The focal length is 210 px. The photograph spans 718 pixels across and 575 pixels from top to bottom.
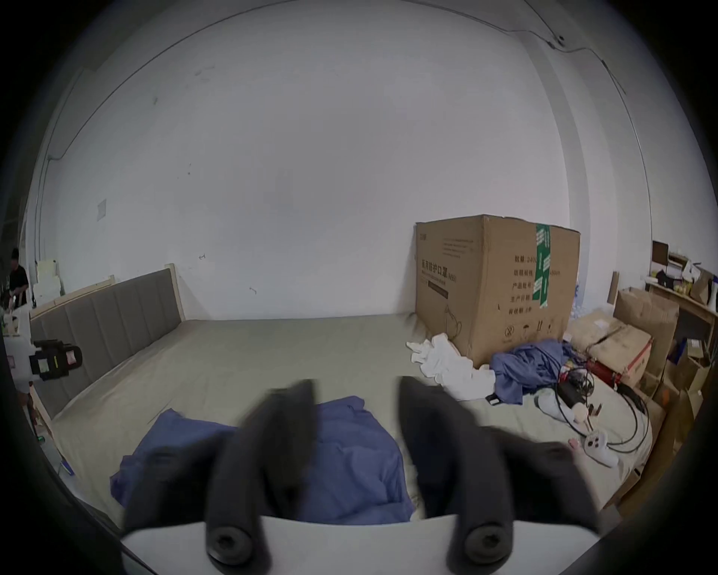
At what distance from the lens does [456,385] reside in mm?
516

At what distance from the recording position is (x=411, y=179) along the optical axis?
102.6 centimetres

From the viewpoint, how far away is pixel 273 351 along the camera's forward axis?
30.88 inches

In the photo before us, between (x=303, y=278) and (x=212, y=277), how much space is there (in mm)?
579

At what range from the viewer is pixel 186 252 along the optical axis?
1036 mm

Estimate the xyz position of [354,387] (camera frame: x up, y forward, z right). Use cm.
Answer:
(-29.3, 58.6, -1.3)

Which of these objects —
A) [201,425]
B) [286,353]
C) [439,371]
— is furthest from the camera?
[286,353]

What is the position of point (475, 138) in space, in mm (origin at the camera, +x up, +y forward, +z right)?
(913, 959, 710)

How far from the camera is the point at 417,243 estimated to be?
3.548 feet

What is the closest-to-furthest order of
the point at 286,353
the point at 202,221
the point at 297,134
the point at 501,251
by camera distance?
the point at 501,251 < the point at 286,353 < the point at 297,134 < the point at 202,221

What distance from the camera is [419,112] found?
0.92 meters

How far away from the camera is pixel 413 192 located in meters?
1.04

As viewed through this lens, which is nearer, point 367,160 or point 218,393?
point 218,393

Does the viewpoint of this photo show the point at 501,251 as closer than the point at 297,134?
Yes

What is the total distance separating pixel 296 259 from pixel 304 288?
16.3 centimetres

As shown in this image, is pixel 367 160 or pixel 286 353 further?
pixel 367 160

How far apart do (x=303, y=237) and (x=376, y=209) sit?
404 mm

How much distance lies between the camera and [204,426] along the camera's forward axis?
369mm

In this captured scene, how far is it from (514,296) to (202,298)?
1.58 m

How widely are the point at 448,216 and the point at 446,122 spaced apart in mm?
592

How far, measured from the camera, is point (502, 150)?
97.6 cm

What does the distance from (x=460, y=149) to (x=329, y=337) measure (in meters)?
1.25

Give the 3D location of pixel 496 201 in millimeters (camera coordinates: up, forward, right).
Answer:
(534, 1064, 842)
